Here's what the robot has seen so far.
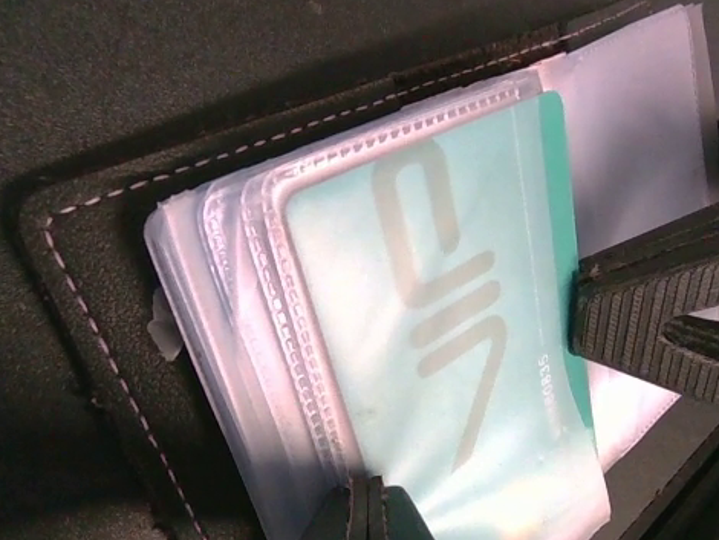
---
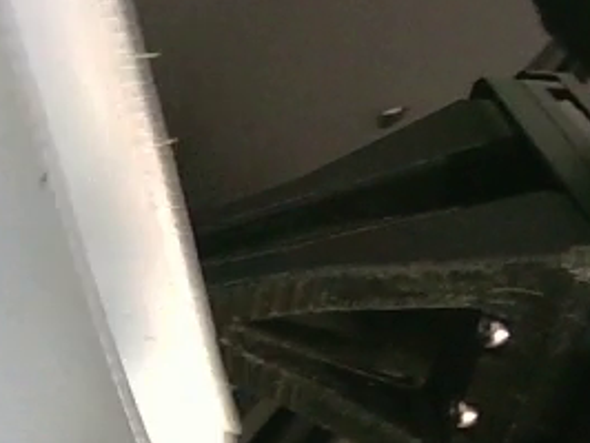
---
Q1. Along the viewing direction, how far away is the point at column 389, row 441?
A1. Approximately 6.9 in.

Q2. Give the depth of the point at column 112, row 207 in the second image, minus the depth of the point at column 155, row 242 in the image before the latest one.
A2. 1.3 in.

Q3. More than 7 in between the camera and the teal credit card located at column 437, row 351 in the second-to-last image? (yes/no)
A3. No.

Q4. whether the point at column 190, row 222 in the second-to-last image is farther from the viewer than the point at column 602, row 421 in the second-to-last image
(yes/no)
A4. No.

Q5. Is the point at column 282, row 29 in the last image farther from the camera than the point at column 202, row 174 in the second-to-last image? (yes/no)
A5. Yes.

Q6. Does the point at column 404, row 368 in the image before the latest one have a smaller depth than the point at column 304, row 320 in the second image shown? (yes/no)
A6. Yes.

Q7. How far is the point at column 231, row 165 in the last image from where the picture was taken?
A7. Approximately 8.4 in.

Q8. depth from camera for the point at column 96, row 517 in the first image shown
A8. Approximately 3.1 in.

